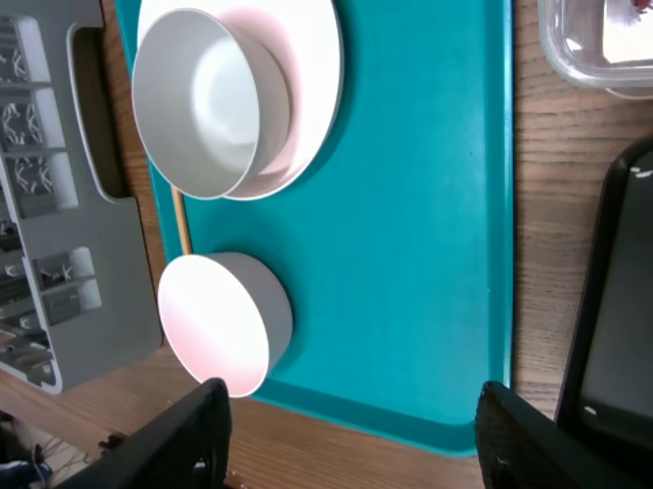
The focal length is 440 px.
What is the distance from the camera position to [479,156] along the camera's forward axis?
0.250 m

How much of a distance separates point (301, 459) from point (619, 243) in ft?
1.077

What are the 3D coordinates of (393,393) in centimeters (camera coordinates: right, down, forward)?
(5.1, 11.3, 33.1)

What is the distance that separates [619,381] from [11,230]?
0.636m

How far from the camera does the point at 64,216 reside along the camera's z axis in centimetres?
39.0

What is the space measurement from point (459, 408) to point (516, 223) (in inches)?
5.46

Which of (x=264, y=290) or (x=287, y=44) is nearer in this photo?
(x=287, y=44)

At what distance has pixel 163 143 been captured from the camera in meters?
0.333

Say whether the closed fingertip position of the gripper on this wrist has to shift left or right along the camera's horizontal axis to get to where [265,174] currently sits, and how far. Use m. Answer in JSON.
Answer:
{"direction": "left", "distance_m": 0.049}

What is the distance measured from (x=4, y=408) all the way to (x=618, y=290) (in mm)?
966

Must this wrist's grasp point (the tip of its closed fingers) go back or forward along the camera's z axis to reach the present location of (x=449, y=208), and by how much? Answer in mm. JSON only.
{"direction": "forward", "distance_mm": 173}

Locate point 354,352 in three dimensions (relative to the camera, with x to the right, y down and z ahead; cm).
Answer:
(2.2, 8.4, 34.2)

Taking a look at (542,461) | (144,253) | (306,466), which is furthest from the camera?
(144,253)

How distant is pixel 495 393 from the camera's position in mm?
84

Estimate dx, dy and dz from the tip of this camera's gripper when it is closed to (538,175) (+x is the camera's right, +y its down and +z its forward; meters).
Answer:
(0.112, -0.072, 0.142)

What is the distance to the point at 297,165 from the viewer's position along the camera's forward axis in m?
0.305

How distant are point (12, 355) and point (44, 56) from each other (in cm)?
30.6

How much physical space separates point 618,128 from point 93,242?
0.413 metres

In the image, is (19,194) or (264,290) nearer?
(264,290)

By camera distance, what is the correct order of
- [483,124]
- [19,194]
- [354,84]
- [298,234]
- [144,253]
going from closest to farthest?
[483,124]
[354,84]
[298,234]
[19,194]
[144,253]

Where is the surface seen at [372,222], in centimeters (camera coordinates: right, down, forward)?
(3.2, -1.5, 30.1)

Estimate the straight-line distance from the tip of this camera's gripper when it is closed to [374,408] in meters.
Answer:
0.267

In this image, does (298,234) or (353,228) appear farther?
(298,234)

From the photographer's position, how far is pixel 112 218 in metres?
0.423

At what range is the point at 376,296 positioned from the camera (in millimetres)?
316

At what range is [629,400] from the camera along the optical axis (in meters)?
0.239

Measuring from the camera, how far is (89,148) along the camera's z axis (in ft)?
1.309
